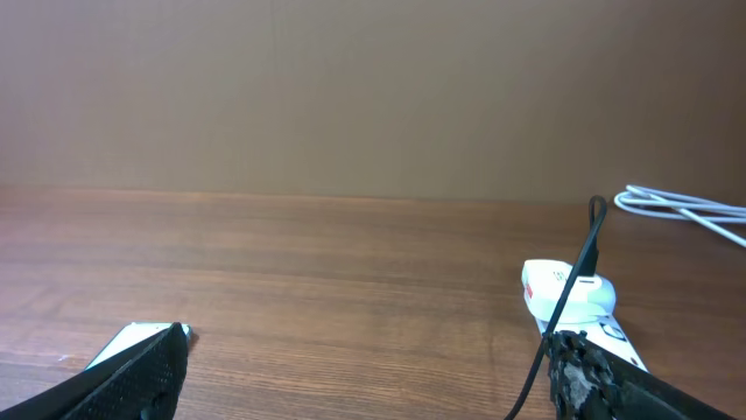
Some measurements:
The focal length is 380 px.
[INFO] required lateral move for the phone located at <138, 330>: Left
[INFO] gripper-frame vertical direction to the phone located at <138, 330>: Down
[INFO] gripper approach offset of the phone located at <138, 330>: 20 centimeters
